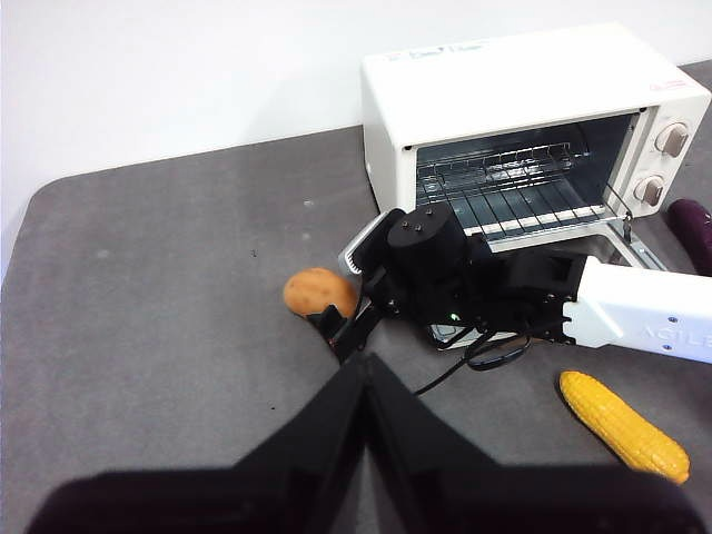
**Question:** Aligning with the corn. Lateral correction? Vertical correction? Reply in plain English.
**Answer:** 24.9 cm to the right and 23.9 cm down, then it's aligned.

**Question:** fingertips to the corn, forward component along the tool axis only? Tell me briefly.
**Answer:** 26.9 cm from the fingertips.

